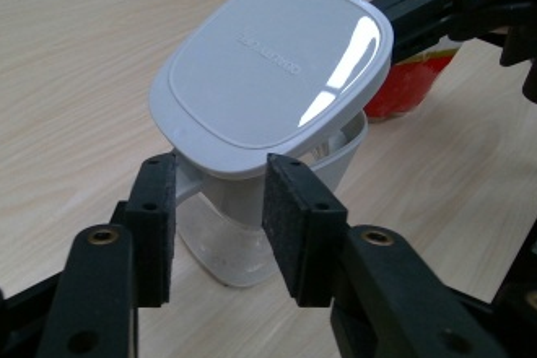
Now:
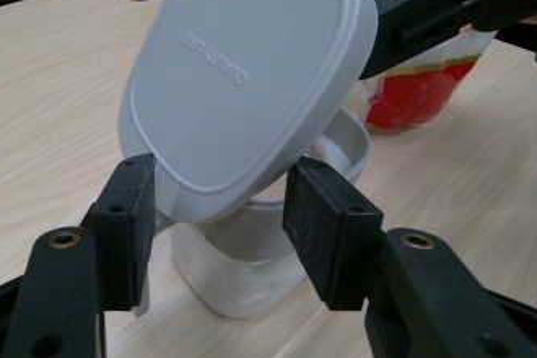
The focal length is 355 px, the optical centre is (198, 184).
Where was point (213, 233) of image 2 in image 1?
[223, 203]
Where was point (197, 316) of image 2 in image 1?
[202, 286]
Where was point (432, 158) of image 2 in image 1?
[414, 144]
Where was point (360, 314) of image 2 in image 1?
hidden
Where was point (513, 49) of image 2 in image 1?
[486, 46]
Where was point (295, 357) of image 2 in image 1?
[293, 320]
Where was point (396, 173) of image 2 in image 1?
[381, 157]
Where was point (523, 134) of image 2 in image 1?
[495, 123]
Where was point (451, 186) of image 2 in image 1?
[431, 169]
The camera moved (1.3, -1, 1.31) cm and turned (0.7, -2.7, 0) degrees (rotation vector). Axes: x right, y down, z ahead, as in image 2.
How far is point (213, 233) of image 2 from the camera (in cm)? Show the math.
Match in image 1: (223, 203)
Lens distortion: small
With the camera's turn undone = (223, 203) rotated by (-0.7, 2.7, 0) degrees = (240, 207)
Disparity in x = 240 - 213 = 27 px
Pixels from centre = 240 - 198 = 42 px
Depth = (focal length * move right - pixels from centre * move ahead) / disparity = (355 * 1.3 - 42 * 1.31) / 27 = (461.5 - 55.02) / 27 = 406.48 / 27 = 15.1 cm
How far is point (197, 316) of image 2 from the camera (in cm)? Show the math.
Match in image 1: (202, 286)
Lens distortion: small
With the camera's turn undone = (202, 286) rotated by (-0.7, 2.7, 0) degrees = (219, 291)
Disparity in y = 291 - 316 = -25 px
Pixels from centre = 291 - 184 = 107 px
Depth = (focal length * move down - pixels from centre * move ahead) / disparity = (355 * (-1) - 107 * 1.31) / (-25) = (-355 - 140.17) / (-25) = -495.17 / (-25) = 19.8 cm
